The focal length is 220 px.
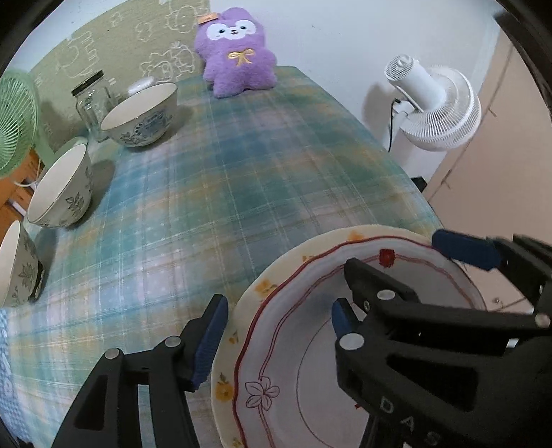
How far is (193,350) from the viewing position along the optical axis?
0.067 metres

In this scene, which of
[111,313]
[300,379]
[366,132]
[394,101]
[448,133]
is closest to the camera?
[300,379]

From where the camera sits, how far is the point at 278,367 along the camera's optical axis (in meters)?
0.101

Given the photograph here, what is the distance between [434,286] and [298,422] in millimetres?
124

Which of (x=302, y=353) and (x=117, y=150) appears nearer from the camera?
(x=302, y=353)

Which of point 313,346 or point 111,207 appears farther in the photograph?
point 111,207

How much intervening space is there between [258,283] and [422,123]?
58.8 centimetres

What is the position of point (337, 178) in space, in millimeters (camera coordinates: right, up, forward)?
(65, 49, 222)

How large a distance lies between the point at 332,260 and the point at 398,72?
0.519 meters

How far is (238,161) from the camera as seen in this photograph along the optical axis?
0.239 meters

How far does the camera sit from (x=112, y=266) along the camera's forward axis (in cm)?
17.5

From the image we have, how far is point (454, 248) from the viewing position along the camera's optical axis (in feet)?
0.352

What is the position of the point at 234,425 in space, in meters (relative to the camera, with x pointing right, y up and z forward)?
(-0.022, -0.101, 0.074)

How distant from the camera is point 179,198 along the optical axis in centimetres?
21.5

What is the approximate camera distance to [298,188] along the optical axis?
21.5 centimetres

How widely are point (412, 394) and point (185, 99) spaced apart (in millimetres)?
482

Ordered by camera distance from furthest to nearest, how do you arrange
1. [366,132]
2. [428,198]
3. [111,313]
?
[428,198] > [366,132] > [111,313]

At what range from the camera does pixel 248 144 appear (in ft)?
0.841

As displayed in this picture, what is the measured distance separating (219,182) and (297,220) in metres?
0.093

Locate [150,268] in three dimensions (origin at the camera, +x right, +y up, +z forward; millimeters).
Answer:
(-115, -38, 174)

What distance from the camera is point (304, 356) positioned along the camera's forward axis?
0.110 meters

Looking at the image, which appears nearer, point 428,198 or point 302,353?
point 302,353

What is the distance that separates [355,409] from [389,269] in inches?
3.74
